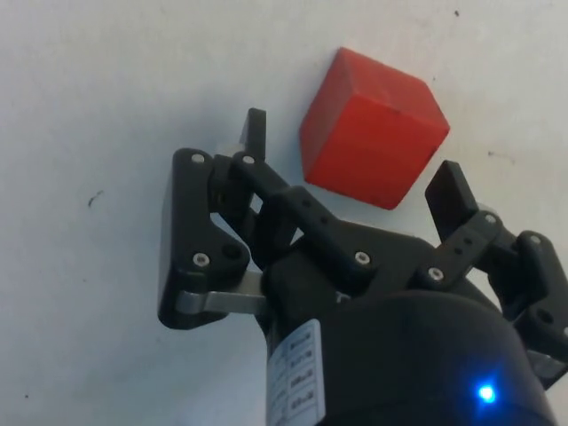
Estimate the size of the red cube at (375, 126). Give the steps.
True size ≈ 6.7 cm
Edges: (346, 196), (399, 71)
Size in the image = √((399 - 346)² + (196 - 71)²) = 136 px
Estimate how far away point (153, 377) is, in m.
0.419
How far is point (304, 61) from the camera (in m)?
0.265
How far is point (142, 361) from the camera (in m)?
0.407
